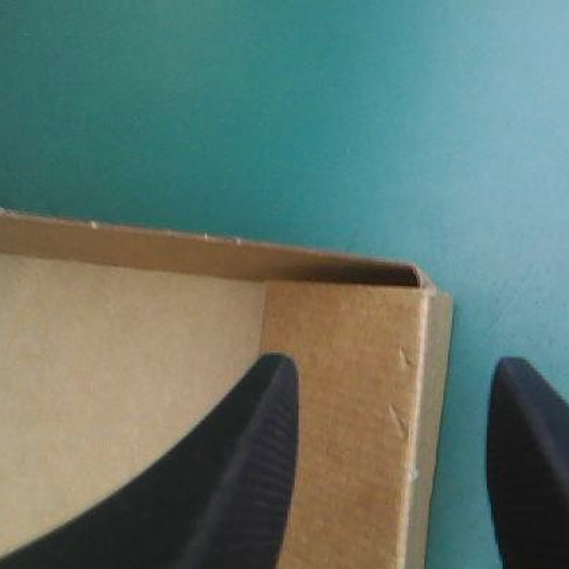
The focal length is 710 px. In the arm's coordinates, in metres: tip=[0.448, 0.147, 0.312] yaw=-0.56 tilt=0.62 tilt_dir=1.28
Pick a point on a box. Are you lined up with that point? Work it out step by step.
Box: at (85, 340)
Going straight down, the gripper lands at: (470, 397)
Error right in the picture: about -0.196 m
Error up in the picture: about 0.025 m
Picture right, in the arm's axes = (cos(yaw), sin(yaw)) = (cos(-0.56), sin(-0.56)) = (0.847, -0.531)
Picture up, in the arm's axes = (-sin(yaw), cos(yaw)) = (0.531, 0.847)
Move = error right * picture right + error up * picture up = -0.196 * (0.847, -0.531) + 0.025 * (0.531, 0.847) = (-0.153, 0.125) m
Goal = tip + move = (0.448, 0.147) + (-0.153, 0.125) = (0.295, 0.272) m
Distance to move = sqrt((-0.153)^2 + 0.125^2) = 0.198 m
Lined up (within 0.02 m)? 0.198 >= 0.02, so no
